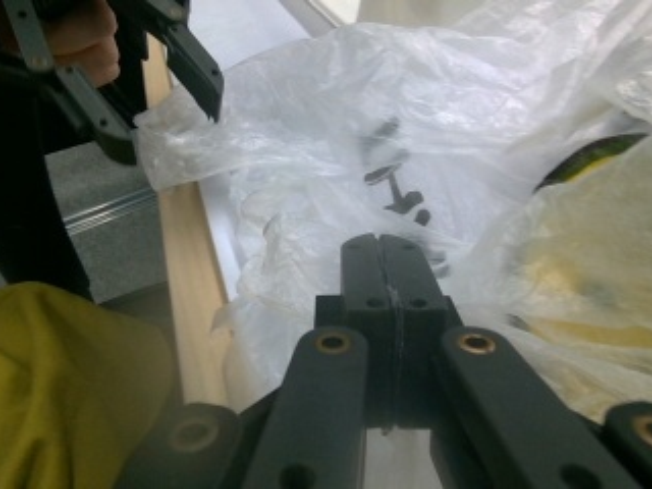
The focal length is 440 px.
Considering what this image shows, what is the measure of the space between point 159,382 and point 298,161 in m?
0.156

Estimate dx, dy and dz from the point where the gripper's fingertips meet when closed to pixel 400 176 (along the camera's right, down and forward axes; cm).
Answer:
(2.4, -3.9, 9.7)

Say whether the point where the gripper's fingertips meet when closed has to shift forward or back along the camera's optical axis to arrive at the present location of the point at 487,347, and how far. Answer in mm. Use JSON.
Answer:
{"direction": "back", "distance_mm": 43}

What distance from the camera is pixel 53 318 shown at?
281mm

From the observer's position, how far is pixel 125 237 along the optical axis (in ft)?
4.514

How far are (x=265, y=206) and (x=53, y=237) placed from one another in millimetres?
315

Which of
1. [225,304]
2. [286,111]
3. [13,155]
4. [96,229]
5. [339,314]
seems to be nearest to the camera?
[339,314]

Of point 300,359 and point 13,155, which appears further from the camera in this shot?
point 13,155

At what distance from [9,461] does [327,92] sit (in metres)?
0.220

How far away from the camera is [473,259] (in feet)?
0.563

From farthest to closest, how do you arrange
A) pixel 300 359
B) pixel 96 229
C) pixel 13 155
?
pixel 96 229, pixel 13 155, pixel 300 359

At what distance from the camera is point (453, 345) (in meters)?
0.070

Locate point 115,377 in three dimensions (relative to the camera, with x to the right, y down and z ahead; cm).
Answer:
(-12.1, 7.7, 25.7)

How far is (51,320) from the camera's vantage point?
27.6cm

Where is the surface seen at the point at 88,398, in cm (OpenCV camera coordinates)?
(-12.2, 7.9, 23.1)

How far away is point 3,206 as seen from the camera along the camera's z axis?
0.377m

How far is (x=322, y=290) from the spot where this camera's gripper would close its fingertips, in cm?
6.2

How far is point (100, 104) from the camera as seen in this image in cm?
18.5

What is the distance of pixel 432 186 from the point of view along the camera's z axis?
20.5cm

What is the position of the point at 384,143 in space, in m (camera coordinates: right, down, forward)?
(0.029, -0.049, 0.216)

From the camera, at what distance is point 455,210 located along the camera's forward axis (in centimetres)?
19.7

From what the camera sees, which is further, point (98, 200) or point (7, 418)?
point (98, 200)

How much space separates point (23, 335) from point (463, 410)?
29.3 centimetres

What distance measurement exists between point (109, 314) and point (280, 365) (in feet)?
0.654

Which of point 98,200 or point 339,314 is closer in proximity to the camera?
point 339,314

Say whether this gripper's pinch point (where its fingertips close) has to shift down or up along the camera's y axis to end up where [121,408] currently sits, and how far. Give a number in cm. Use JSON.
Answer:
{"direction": "down", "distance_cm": 8.2}

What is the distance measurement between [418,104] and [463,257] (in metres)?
0.088
